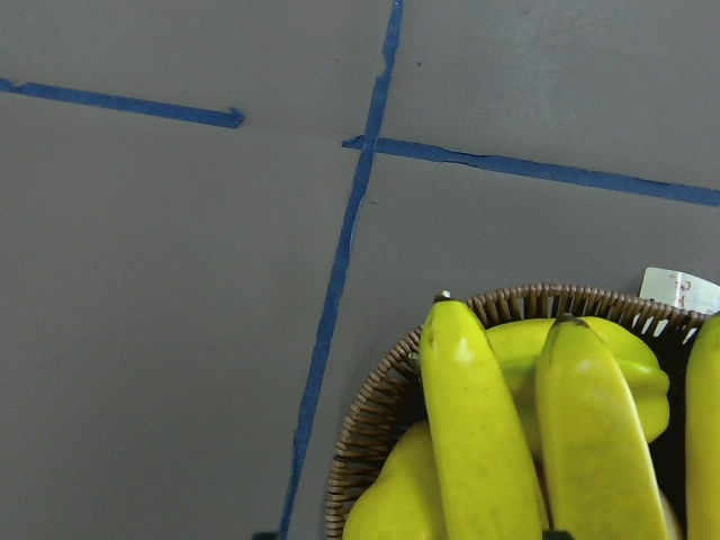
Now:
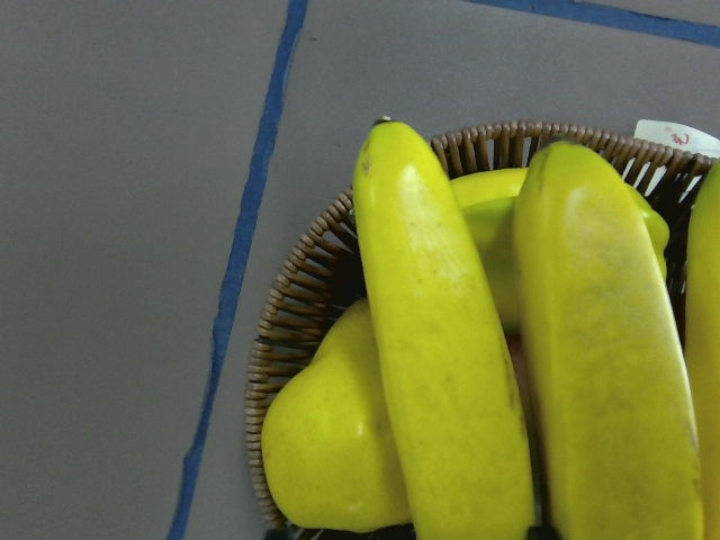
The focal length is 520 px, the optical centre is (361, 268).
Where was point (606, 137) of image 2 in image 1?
[615, 297]
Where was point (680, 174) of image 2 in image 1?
[678, 327]
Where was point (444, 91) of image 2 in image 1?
[482, 244]
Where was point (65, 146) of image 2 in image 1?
[178, 288]
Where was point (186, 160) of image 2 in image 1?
[273, 299]
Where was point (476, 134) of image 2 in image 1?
[508, 294]
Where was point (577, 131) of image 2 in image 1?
[591, 291]
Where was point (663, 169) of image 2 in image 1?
[665, 321]
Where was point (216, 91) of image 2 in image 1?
[298, 244]
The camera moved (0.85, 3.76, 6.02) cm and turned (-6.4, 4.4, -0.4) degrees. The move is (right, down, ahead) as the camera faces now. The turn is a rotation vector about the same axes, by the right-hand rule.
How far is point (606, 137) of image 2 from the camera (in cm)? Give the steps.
In image 1: (615, 297)
Lens distortion: small
With the camera's turn undone = (615, 297) rotated by (6.4, -4.4, 0.4) degrees = (567, 240)
Shift in y = 240 − 137 = 103 px
Pixels from centre = 240 − 268 = -28 px
Depth = (focal length × move down − pixels from centre × move ahead) / shift = (520 × 3.76 − (-28) × 6.02) / 103 = (1955.2 − (-168.56)) / 103 = 2123.76 / 103 = 20.6 cm
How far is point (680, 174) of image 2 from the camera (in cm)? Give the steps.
In image 1: (678, 327)
Lens distortion: small
With the camera's turn undone = (678, 327) rotated by (6.4, -4.4, 0.4) degrees = (624, 269)
Shift in y = 269 − 174 = 95 px
Pixels from centre = 269 − 268 = 1 px
Depth = (focal length × move down − pixels from centre × move ahead) / shift = (520 × 3.76 − 1 × 6.02) / 95 = (1955.2 − 6.02) / 95 = 1949.18 / 95 = 20.5 cm
